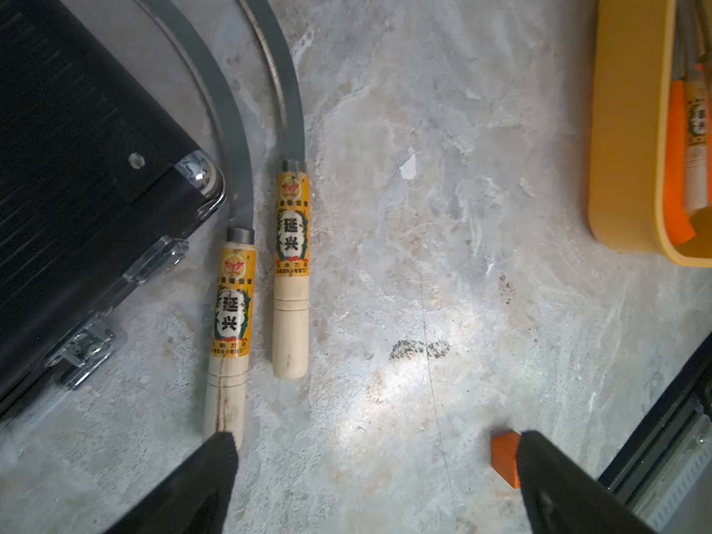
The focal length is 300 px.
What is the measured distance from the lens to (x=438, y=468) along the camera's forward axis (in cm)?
26.6

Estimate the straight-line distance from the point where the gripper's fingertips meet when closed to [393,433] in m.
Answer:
0.178

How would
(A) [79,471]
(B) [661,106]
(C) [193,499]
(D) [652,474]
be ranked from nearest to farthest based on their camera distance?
(C) [193,499], (A) [79,471], (B) [661,106], (D) [652,474]

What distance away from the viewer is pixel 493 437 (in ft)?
0.921

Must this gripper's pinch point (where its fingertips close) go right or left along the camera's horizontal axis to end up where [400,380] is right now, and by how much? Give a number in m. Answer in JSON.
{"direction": "right", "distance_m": 0.032}

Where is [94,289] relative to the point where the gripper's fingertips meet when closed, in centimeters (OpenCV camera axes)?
(-12.1, -4.3, 4.5)

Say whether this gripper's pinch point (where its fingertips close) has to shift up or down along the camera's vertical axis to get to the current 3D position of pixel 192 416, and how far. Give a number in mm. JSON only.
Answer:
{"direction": "down", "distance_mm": 43}

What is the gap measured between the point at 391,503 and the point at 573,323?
247mm

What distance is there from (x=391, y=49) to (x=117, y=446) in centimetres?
31.8

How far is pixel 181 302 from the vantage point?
7.99 inches

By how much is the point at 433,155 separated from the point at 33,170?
0.231 m

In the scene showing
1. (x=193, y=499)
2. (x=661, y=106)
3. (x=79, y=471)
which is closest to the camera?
(x=193, y=499)

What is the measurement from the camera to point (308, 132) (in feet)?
0.713

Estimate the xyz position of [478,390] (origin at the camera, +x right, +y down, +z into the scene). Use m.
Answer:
(0.116, 0.109, 0.273)

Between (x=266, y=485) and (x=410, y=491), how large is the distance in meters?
0.124

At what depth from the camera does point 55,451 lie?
0.189 meters

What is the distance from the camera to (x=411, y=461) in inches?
10.14

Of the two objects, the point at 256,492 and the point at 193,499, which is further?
the point at 256,492

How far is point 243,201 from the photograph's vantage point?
198mm

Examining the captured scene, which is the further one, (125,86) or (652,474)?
(652,474)

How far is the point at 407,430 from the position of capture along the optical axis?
25.5 centimetres

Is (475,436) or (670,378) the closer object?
(475,436)

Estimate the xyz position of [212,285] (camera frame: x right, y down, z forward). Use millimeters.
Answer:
(-95, 12, 207)

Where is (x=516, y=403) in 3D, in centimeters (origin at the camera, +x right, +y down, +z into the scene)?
(16.1, 12.8, 28.7)

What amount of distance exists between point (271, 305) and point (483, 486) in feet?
0.862

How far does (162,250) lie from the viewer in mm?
150

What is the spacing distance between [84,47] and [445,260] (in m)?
0.238
